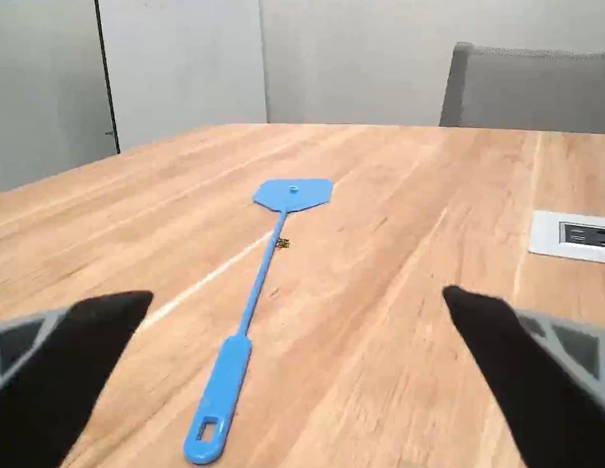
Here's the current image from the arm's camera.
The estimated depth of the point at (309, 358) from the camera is 1 foot.
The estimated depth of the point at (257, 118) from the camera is 10 feet.
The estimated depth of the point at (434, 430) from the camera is 1 foot.
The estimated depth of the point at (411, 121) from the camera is 10 feet.
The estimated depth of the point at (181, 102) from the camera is 8 feet.
